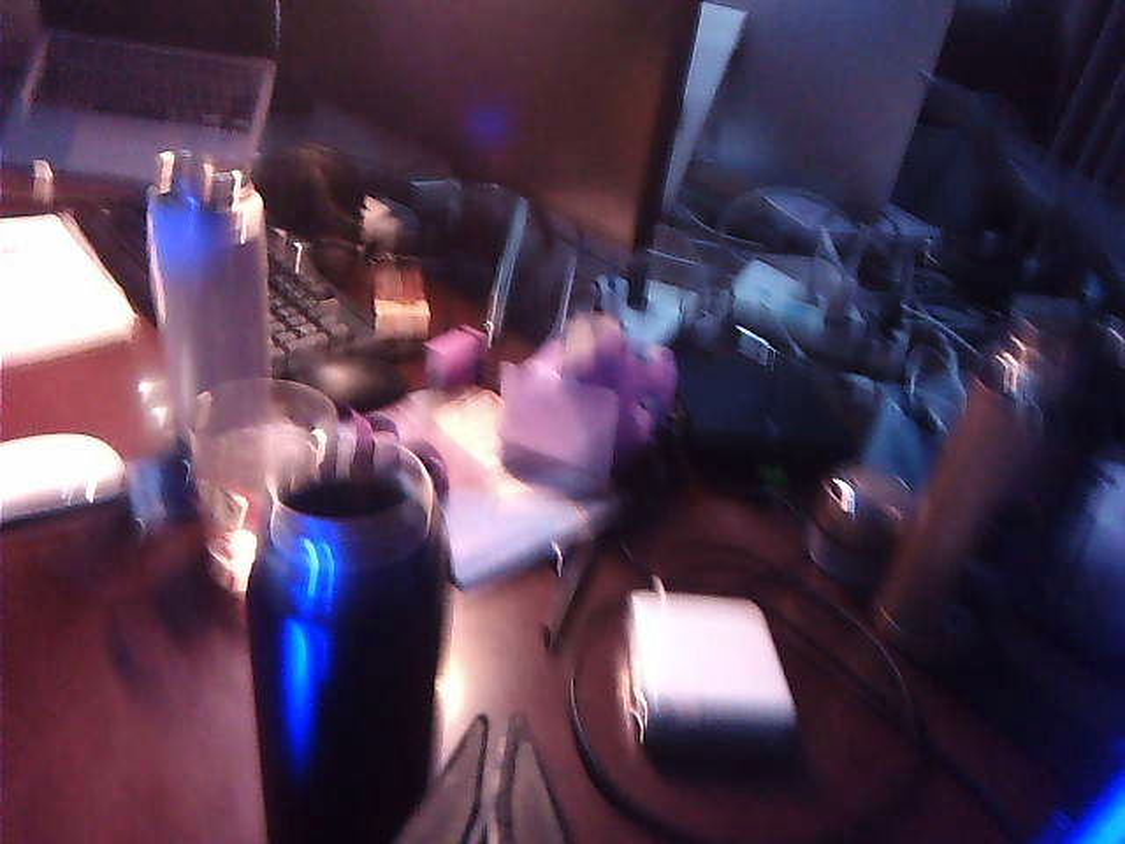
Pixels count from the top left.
Operator: Seen from the camera, does reaching the cup from its right put the hand between the white charger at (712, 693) and the cup?
Robot: yes
Operator: Someone told to hand over the right one of the cup and the white charger, as seen in this photo, gives the cup. Was that wrong?
Robot: yes
